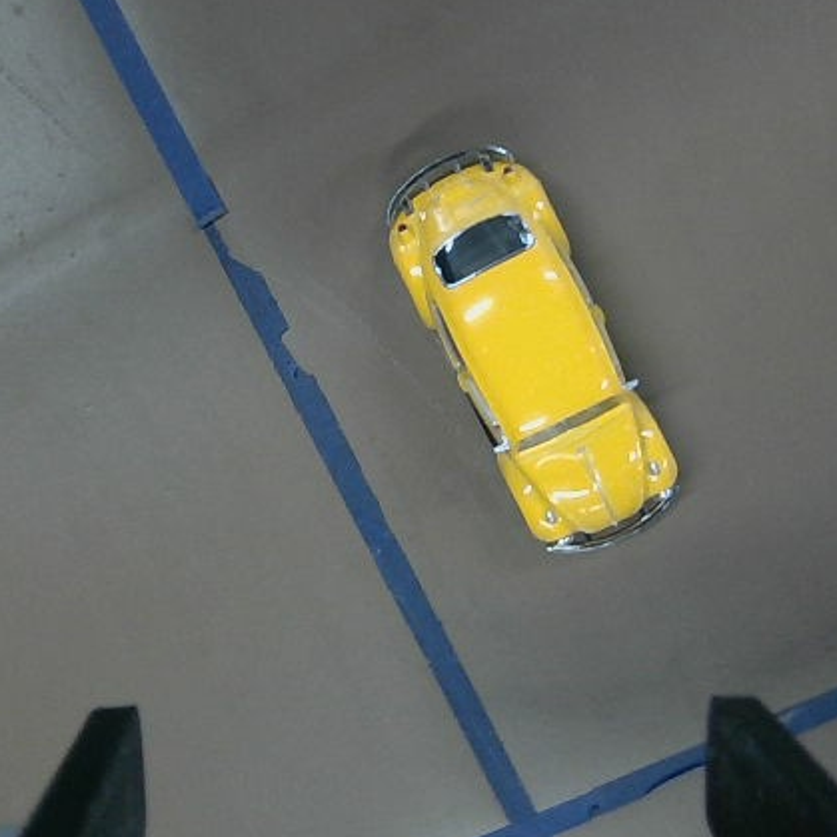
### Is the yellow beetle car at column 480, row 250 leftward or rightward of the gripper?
right

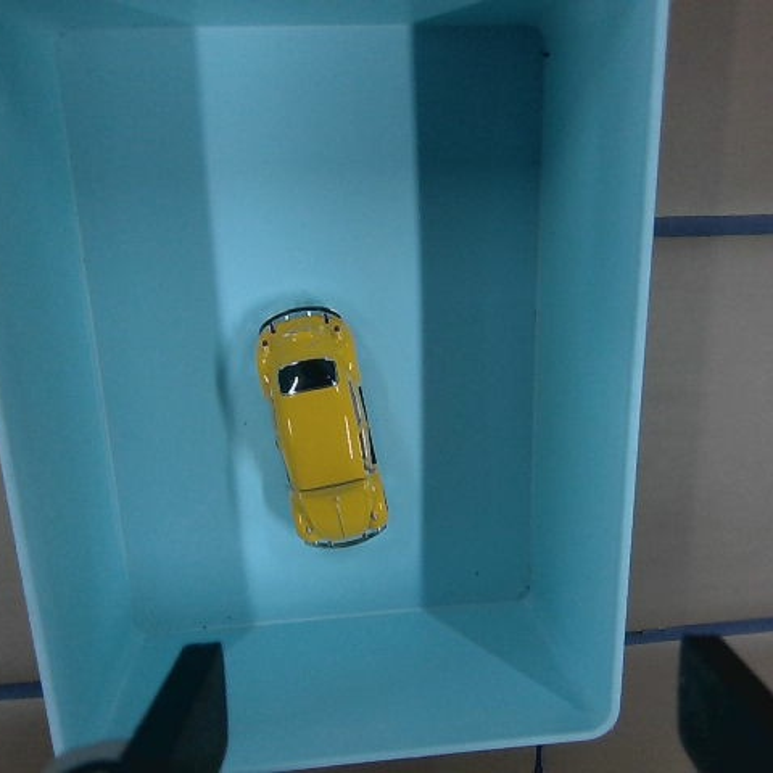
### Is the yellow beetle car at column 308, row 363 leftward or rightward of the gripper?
left

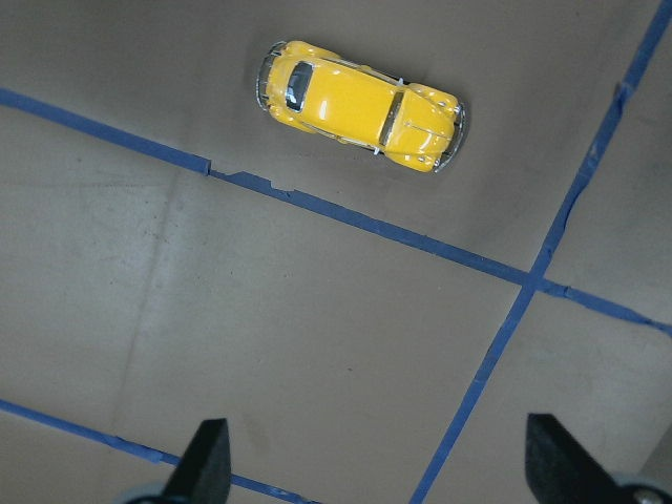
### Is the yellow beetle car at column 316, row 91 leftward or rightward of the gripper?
left

